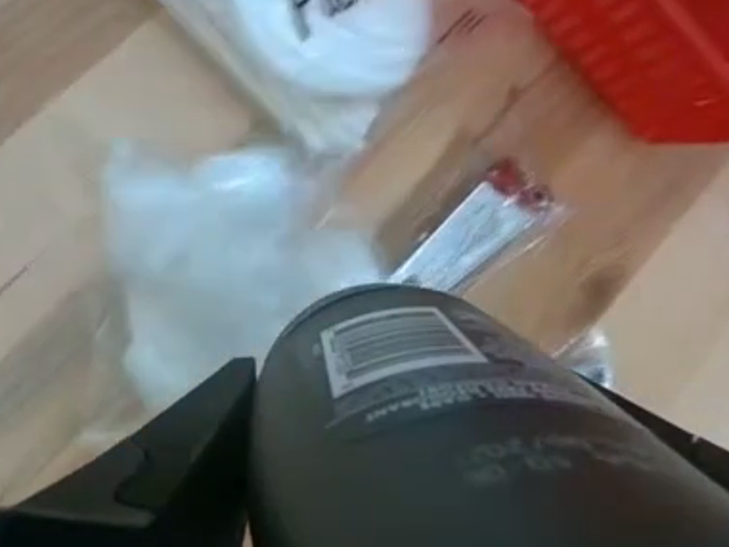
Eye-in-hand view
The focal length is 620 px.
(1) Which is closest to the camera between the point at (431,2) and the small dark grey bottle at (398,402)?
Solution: The small dark grey bottle at (398,402)
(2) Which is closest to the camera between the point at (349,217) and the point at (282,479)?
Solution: The point at (282,479)
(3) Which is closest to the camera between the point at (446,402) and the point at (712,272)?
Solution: The point at (446,402)
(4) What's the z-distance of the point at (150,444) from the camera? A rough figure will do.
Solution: Approximately 3 inches
